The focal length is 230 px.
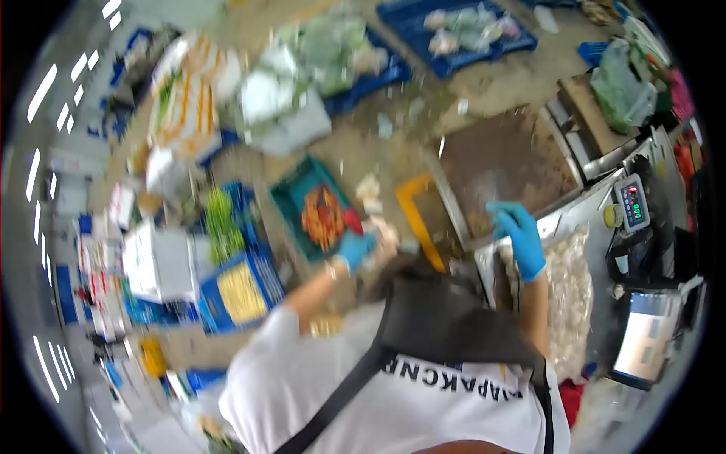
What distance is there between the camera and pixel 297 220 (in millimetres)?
1610

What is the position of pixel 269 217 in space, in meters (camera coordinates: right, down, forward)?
(-0.719, -0.057, 1.792)

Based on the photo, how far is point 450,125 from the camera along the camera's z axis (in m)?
1.42

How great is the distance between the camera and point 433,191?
1.44 metres

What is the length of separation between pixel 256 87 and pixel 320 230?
1.05 m

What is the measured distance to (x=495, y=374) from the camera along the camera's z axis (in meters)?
0.18

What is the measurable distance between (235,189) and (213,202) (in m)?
0.23

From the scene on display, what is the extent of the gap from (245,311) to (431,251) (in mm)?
1353

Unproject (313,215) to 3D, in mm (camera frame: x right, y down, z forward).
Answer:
(-310, -66, 1597)

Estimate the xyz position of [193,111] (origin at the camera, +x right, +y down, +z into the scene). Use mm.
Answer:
(-1492, -1022, 1524)

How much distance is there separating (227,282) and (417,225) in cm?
142.9

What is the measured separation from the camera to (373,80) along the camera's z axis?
1.55 meters

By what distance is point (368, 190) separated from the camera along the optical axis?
154.1 centimetres

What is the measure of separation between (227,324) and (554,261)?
6.265 ft

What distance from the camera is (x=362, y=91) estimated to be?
1.57 metres

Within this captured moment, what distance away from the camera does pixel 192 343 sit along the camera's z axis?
6.594 feet

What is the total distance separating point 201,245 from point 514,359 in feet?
6.13

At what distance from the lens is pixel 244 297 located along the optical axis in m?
1.50
